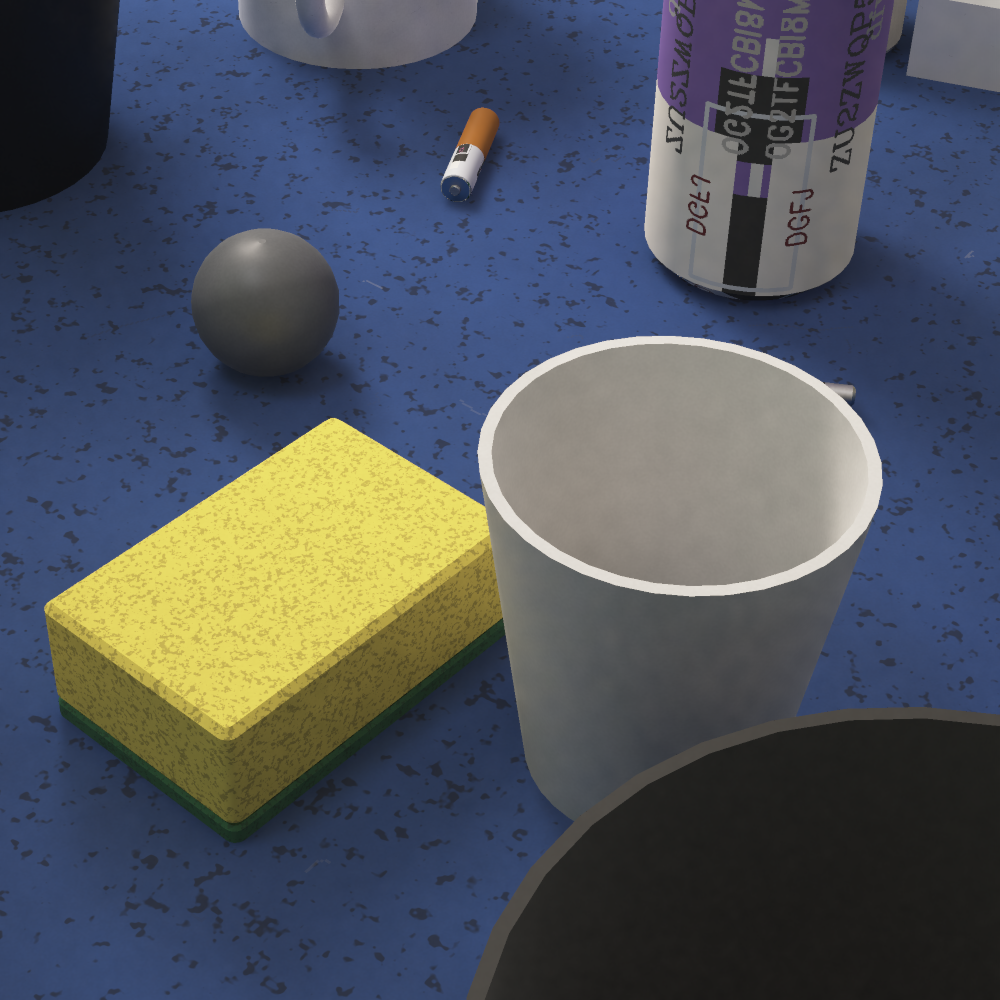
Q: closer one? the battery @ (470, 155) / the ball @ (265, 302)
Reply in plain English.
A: Of the battery @ (470, 155) and the ball @ (265, 302), nearest the camera position is the ball.
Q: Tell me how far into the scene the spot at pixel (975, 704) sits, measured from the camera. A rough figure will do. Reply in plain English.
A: The distance from the camera to the spot at pixel (975, 704) is 21 inches.
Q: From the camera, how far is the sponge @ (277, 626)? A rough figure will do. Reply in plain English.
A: The sponge @ (277, 626) sits 20 inches from the camera.
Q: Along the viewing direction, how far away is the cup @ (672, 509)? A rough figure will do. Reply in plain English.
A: The picture puts the cup @ (672, 509) at a depth of 21 inches.
